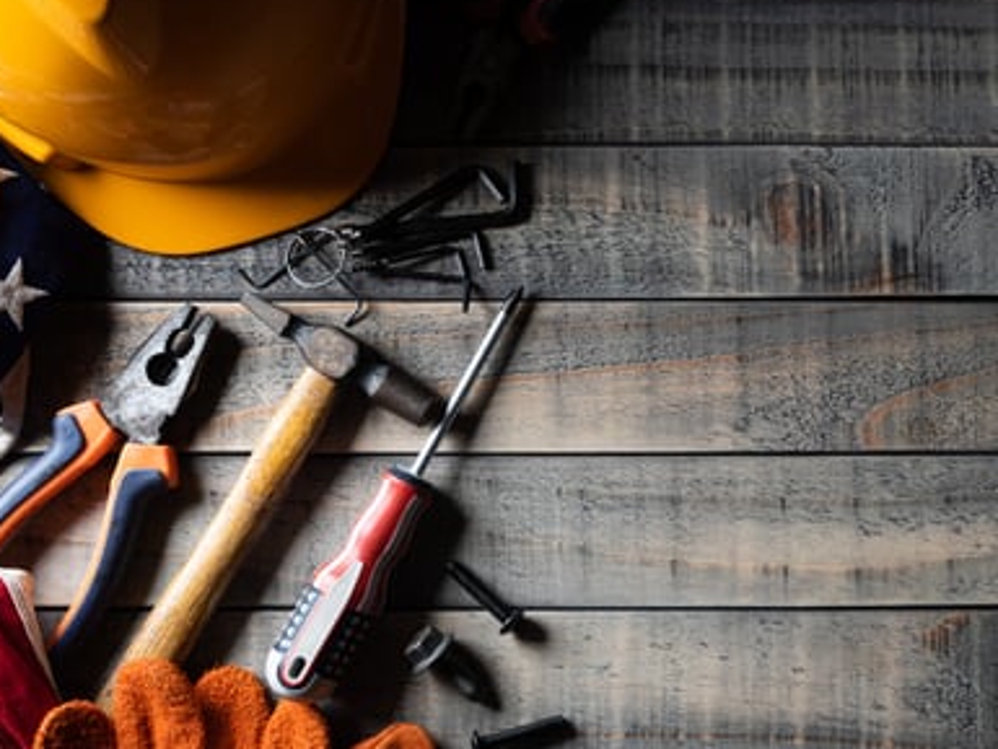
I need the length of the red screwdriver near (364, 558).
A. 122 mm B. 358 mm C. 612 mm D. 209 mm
D

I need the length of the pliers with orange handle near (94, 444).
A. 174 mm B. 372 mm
A

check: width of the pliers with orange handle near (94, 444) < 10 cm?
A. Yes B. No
A

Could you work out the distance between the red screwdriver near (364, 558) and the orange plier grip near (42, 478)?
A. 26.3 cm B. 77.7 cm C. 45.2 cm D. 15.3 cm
D

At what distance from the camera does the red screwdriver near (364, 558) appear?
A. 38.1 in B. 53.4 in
A

